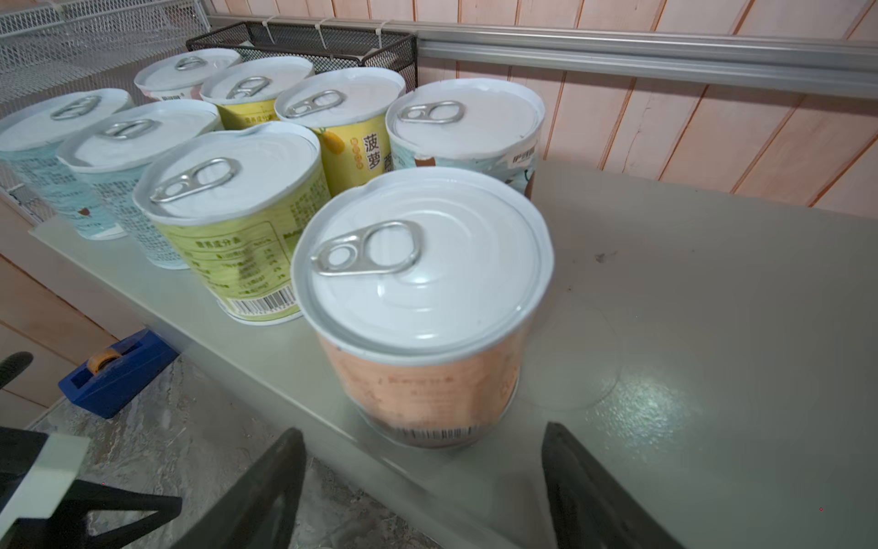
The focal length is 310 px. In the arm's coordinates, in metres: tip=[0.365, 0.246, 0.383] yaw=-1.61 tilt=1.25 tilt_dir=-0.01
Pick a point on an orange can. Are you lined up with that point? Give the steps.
Orange can: pixel (428, 380)
Where the gripper would land if it went straight down: (413, 443)
Gap right in the image ≈ 0.006 m
Gap up in the image ≈ 0.003 m
Image right, in the arm's axes = (cos(yaw), sin(yaw)) = (cos(-1.61), sin(-1.61)) = (-0.039, -0.999)
Image up, in the arm's axes = (-sin(yaw), cos(yaw)) = (0.999, -0.039)
Move = gap right × image right + gap up × image up = 0.006 × (-0.039, -0.999) + 0.003 × (0.999, -0.039) = (0.003, -0.006) m
Target = tip + move = (0.365, 0.246) + (0.003, -0.006) = (0.368, 0.240) m
Length of the move = √(0.003² + (-0.006)²) = 0.007 m
Lined up (within 0.02 m)? 0.007 < 0.02, so yes
